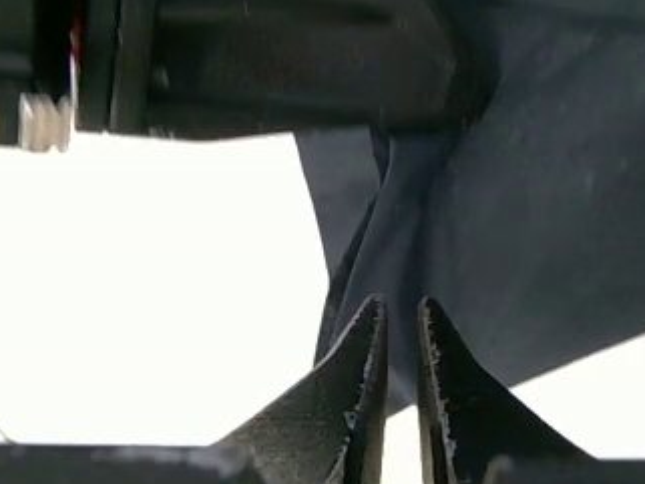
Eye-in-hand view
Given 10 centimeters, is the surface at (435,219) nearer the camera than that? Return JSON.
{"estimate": false}
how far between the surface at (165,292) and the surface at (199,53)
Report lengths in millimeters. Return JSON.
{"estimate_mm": 132}
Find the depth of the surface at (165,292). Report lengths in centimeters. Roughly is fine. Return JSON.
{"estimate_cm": 26}
